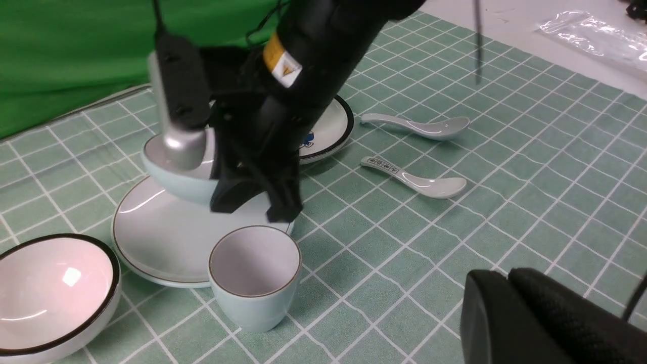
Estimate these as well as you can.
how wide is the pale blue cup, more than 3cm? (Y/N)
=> Y
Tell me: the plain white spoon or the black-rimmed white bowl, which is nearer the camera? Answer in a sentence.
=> Pretty sure it's the black-rimmed white bowl.
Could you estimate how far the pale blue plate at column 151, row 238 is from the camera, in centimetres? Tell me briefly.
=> About 45.2cm.
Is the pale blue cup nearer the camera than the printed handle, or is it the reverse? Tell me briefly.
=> The pale blue cup.
